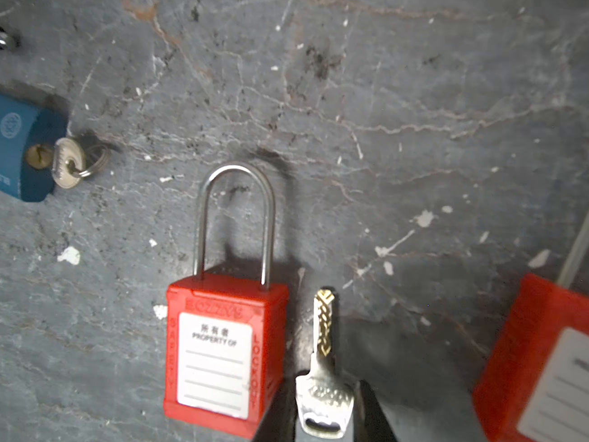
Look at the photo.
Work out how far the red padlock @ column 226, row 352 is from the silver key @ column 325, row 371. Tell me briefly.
Around 35 millimeters, point to point.
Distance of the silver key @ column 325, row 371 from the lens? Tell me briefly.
Its depth is about 109 millimeters.
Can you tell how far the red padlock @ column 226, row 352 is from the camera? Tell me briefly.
Roughly 107 millimeters.
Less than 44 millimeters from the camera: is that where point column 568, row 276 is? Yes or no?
no
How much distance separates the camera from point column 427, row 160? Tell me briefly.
Looks like 99 millimeters.
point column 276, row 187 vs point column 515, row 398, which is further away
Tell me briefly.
Farther: point column 276, row 187
